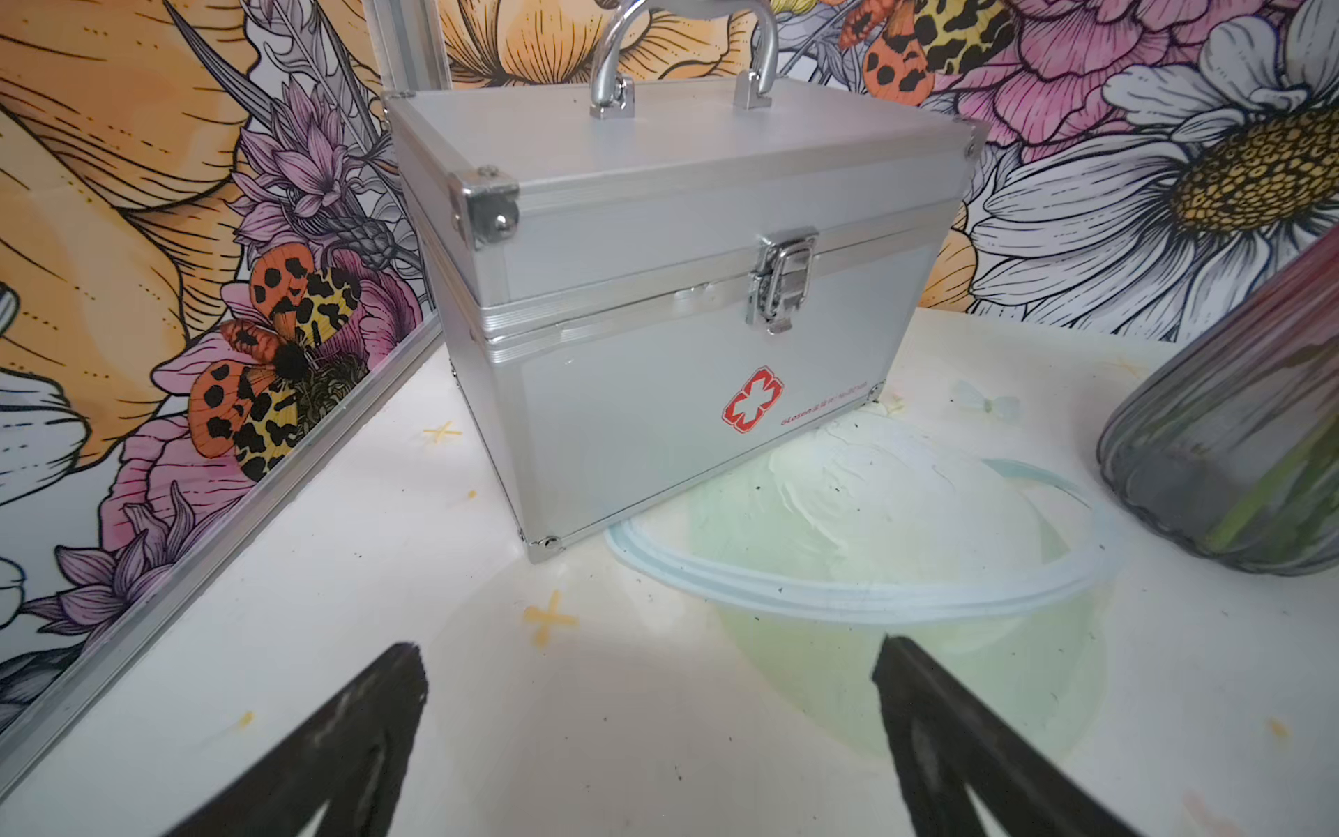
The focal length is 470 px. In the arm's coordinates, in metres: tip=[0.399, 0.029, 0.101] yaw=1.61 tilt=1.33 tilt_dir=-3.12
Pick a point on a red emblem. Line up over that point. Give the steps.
Red emblem: at (760, 393)
Going straight down, the gripper lands at: (643, 798)
Error right in the image ~ 0.056 m
Error up in the image ~ 0.144 m
Image right, in the arm's axes = (cos(yaw), sin(yaw)) = (cos(1.61), sin(1.61)) = (-0.039, 0.999)
Image up, in the arm's axes = (-sin(yaw), cos(yaw)) = (-0.999, -0.039)
Move = error right * image right + error up * image up = 0.056 * (-0.039, 0.999) + 0.144 * (-0.999, -0.039) = (-0.146, 0.050) m
Goal = tip + move = (0.399, 0.029) + (-0.146, 0.050) = (0.253, 0.079) m
Length of the move = sqrt((-0.146)**2 + 0.050**2) = 0.154 m
Lined up before the move (within 0.02 m)? 0.154 >= 0.02, so no
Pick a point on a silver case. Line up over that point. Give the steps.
Silver case: at (607, 347)
Going straight down, the gripper lands at: (643, 798)
Error right in the image ~ -0.017 m
Error up in the image ~ 0.100 m
Image right, in the arm's axes = (cos(yaw), sin(yaw)) = (cos(1.61), sin(1.61)) = (-0.039, 0.999)
Image up, in the arm's axes = (-sin(yaw), cos(yaw)) = (-0.999, -0.039)
Move = error right * image right + error up * image up = -0.017 * (-0.039, 0.999) + 0.100 * (-0.999, -0.039) = (-0.099, -0.021) m
Goal = tip + move = (0.399, 0.029) + (-0.099, -0.021) = (0.300, 0.008) m
Length of the move = sqrt((-0.099)**2 + (-0.021)**2) = 0.101 m
Lined up before the move (within 0.02 m)? 0.101 >= 0.02, so no
